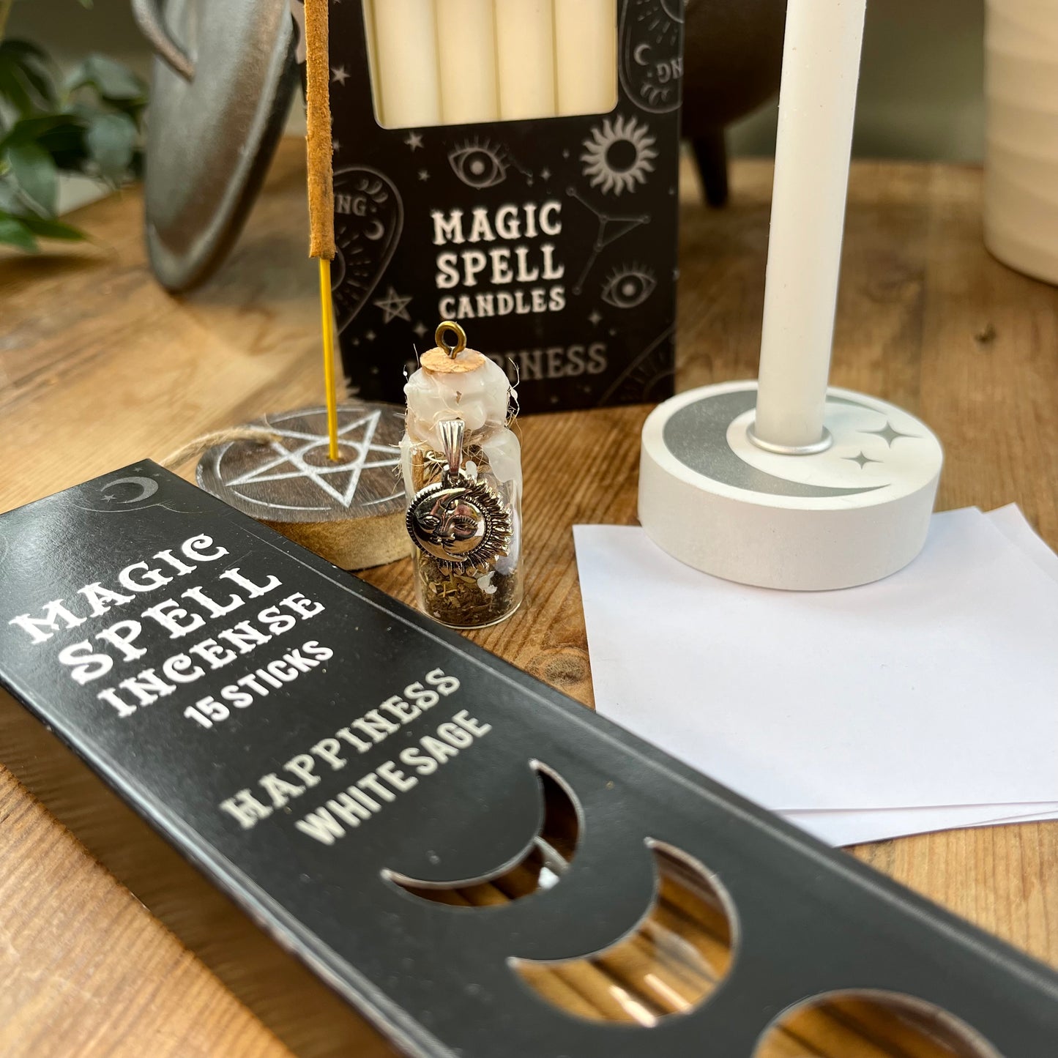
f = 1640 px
**Question:** Edge to edge, how wide is the gold charm seen at (459, 513), in cm?
**Answer:** 1.9 cm

**Question:** I'm curious how wide the glass spell bottle seen at (463, 485) is. I need it in cm.
**Answer:** 2.2 cm

**Question:** Give the true size of the gold charm seen at (459, 513) along its longest axis. I need it in cm.
**Answer:** 2.9 cm

**Question:** How long is the glass spell bottle seen at (463, 485) physically, in cm?
**Answer:** 6.0 cm

**Question:** Work out how long the white candle holder seen at (787, 492) is. I need it in cm.
**Answer:** 6.2 cm

